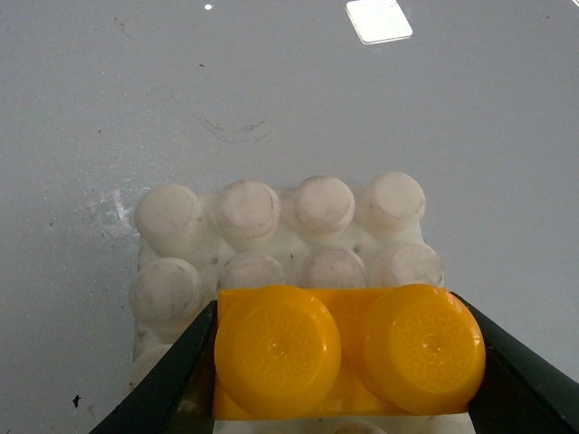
What's the camera's distance to the yellow block @ (348,349)?
1: 144mm
2: 48mm
3: 84mm
3
Is the gap between the camera and the surface at (86,81) smaller than 300mm?
1: No
2: Yes
2
Which is the closer of the two, the surface at (284,61) or the surface at (376,221)?
1: the surface at (376,221)
2: the surface at (284,61)
1
Camera-to-surface at (80,321) range?
1: 520mm
2: 145mm
3: 77mm
4: 275mm
2
